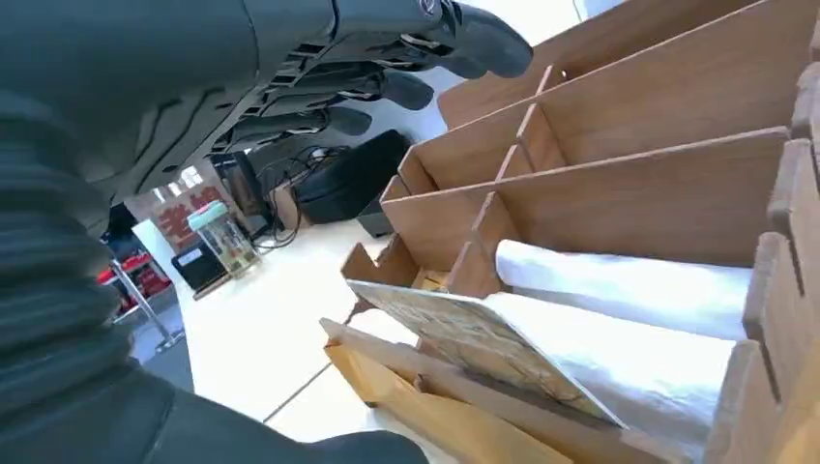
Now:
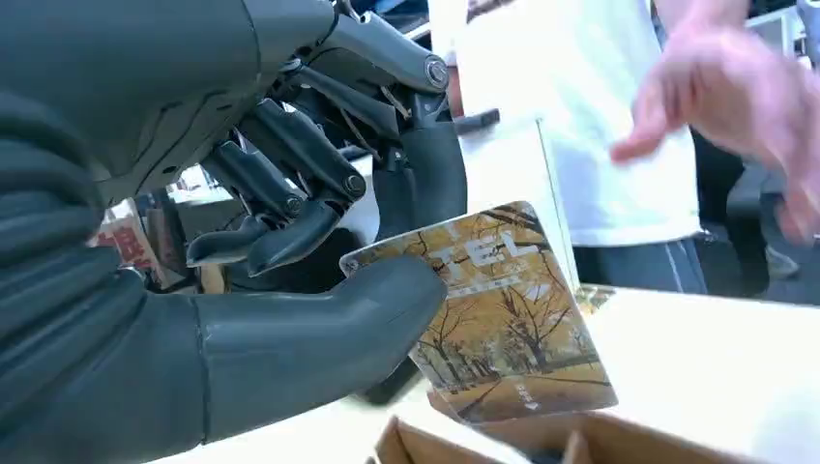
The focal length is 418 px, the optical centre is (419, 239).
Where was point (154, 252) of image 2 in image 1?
[238, 205]
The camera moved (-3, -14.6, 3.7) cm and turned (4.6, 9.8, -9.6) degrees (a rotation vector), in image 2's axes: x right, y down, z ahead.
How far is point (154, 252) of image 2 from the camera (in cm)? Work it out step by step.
Match in image 1: (238, 205)
Lens distortion: small
With the camera's turn undone = (238, 205) rotated by (-4.6, -9.8, 9.6) degrees = (154, 198)
Shift in y = 198 - 252 = -54 px
Pixels from centre = 198 - 239 = -41 px
Depth = (focal length × move down - pixels from centre × move ahead) / shift = (418 × (-14.6) - (-41) × 3.7) / (-54) = (-6102.8 - (-151.7)) / (-54) = -5951.1 / (-54) = 110.2 cm
